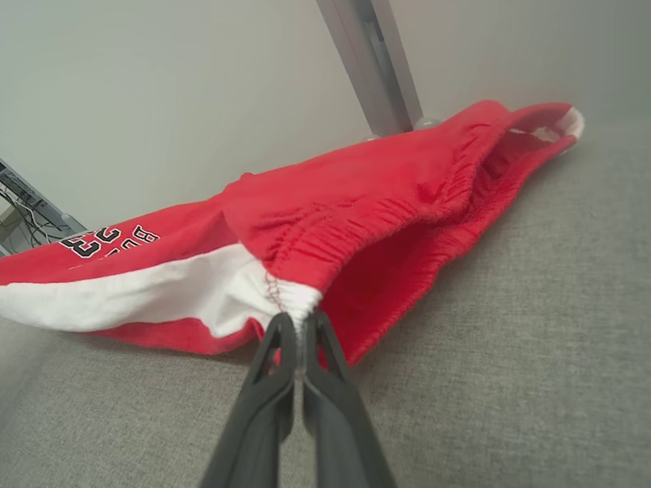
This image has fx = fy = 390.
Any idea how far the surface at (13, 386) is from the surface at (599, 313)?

My estimate is 394 mm.

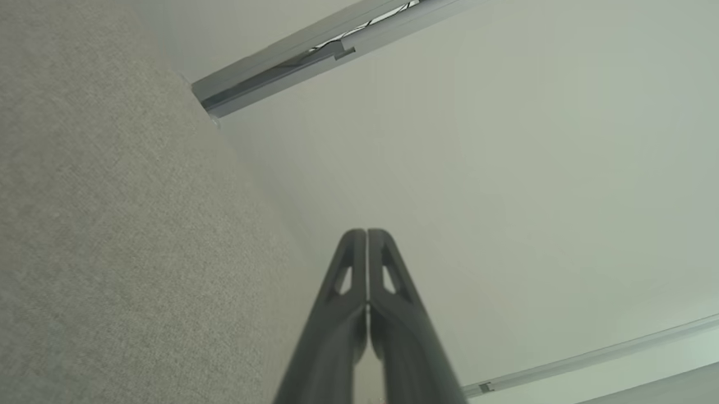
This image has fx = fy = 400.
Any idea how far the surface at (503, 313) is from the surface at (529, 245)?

My estimate is 209 mm.

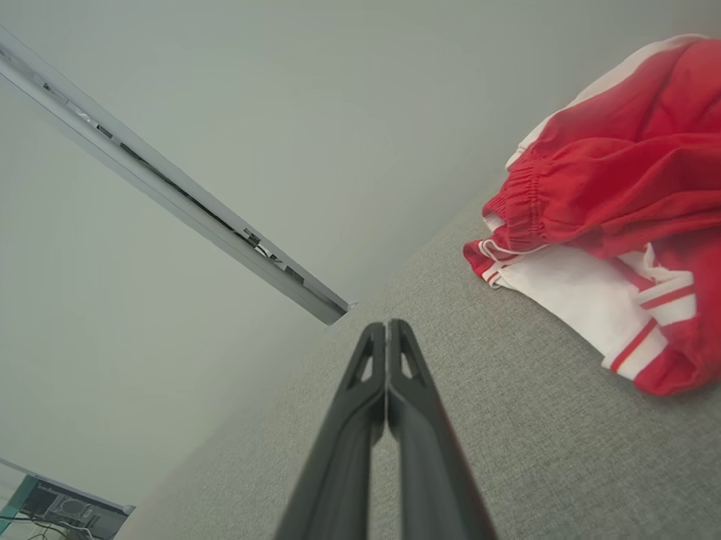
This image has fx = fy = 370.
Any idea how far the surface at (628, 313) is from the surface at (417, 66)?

My estimate is 518 mm.

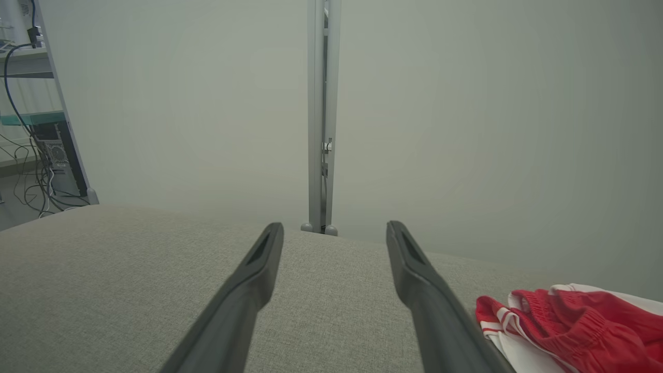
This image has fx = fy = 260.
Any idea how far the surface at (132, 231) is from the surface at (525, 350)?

My estimate is 599 mm.

